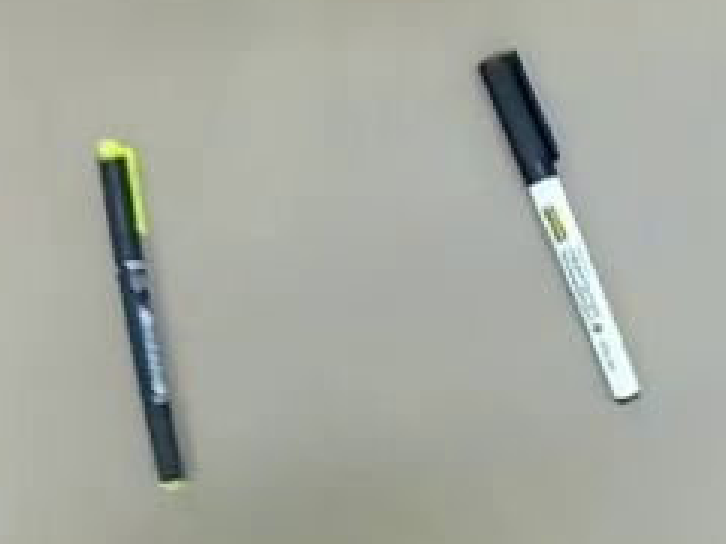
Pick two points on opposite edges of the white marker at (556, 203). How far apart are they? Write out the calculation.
Actual size ~ 13.6 cm
Edges: (496, 55), (635, 396)
Size in the image = sqrt((635 - 496)**2 + (396 - 55)**2) = 368 px
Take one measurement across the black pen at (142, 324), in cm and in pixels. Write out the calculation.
Actual size ~ 13.3 cm
Edges: (115, 141), (167, 488)
Size in the image = sqrt((167 - 115)**2 + (488 - 141)**2) = 351 px
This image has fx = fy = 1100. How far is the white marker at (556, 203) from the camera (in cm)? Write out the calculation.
Distance from the camera = focal length * actual size / size in the image = 1100 * 13.6 / 368 = 40.7 cm
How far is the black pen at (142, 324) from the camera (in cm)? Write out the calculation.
Distance from the camera = focal length * actual size / size in the image = 1100 * 13.3 / 351 = 41.7 cm
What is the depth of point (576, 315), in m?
0.403
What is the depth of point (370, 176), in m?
0.406
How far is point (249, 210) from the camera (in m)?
0.408
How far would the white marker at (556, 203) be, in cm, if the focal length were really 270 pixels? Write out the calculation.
Distance from the camera = focal length * actual size / size in the image = 270 * 13.6 / 368 = 10.0 cm
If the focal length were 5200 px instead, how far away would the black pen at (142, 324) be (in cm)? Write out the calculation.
Distance from the camera = focal length * actual size / size in the image = 5200 * 13.3 / 351 = 197.0 cm
